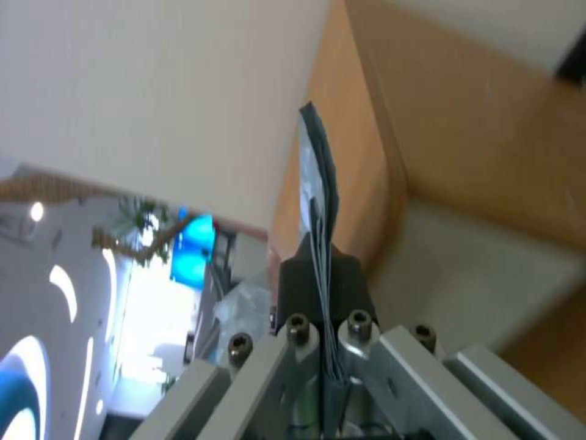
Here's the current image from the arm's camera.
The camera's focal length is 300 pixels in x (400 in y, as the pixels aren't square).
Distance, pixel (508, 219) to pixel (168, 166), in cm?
57.2 cm.
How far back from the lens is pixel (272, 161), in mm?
597 mm.
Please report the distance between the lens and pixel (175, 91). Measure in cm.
51.7 cm.
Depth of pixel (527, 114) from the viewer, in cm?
31.0 cm.
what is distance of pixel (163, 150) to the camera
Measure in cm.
58.0 cm.
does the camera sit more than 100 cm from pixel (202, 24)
No.
